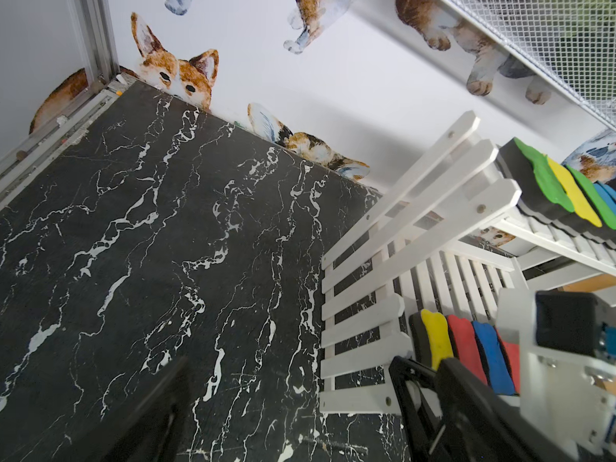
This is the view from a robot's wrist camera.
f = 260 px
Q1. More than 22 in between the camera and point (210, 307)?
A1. no

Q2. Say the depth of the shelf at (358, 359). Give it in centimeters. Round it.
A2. The shelf at (358, 359) lies at roughly 29 cm from the camera.

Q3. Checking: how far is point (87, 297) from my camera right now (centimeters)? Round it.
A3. Along the camera's viewing axis, point (87, 297) is 30 cm out.

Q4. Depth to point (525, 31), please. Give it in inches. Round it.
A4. Point (525, 31) is at a depth of 10 in.

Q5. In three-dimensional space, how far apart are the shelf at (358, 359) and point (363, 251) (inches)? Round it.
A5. The Euclidean distance from the shelf at (358, 359) to point (363, 251) measures 5 in.

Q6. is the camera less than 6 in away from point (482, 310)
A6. no

